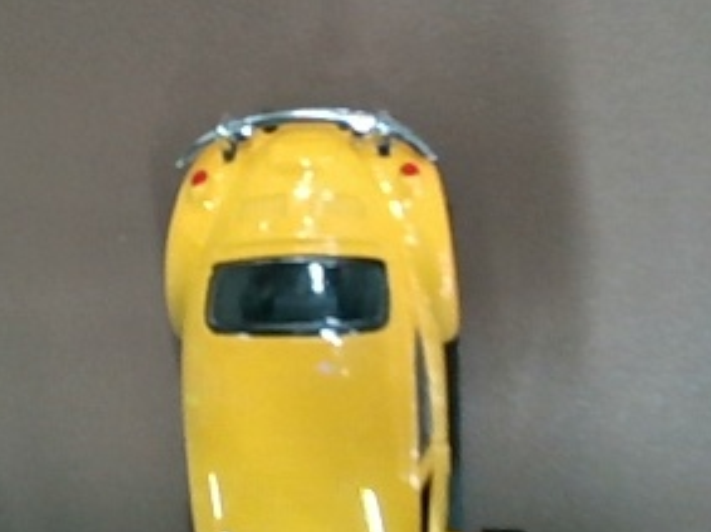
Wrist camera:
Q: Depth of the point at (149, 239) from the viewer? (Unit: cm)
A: 16.5 centimeters
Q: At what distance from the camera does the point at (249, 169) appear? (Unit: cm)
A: 14.1 centimeters
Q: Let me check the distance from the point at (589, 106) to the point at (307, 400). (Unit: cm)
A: 6.4 centimeters
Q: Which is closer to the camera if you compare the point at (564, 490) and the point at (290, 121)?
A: the point at (290, 121)
